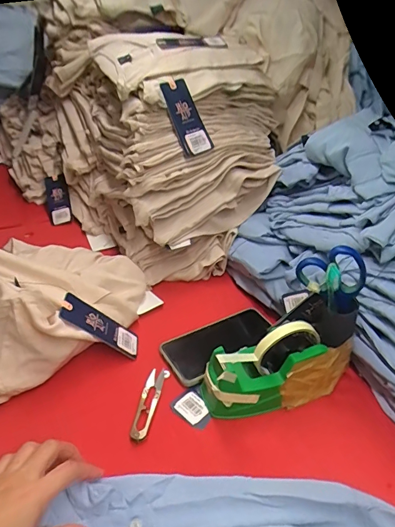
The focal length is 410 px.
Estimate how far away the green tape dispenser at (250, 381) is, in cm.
48.6
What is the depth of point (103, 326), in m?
0.526
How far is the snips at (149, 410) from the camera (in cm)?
49.2
